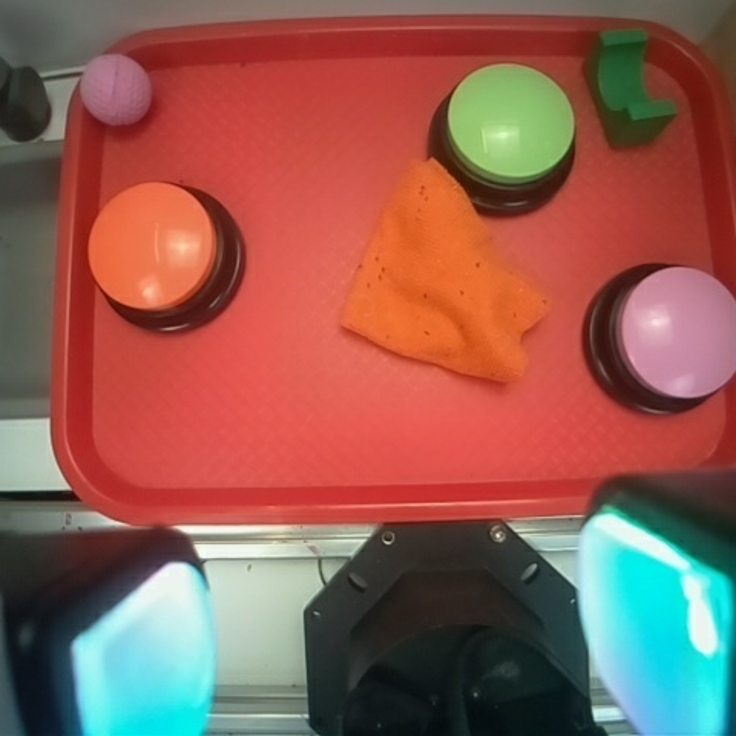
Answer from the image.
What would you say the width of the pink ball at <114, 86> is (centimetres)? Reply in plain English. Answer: In reality, the pink ball at <114, 86> is 4.0 centimeters wide.
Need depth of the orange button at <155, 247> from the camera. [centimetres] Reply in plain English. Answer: The camera is separated from the orange button at <155, 247> by 25.4 centimeters.
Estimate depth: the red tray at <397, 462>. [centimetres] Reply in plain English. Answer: The red tray at <397, 462> has a depth from the camera of 28.5 centimeters.
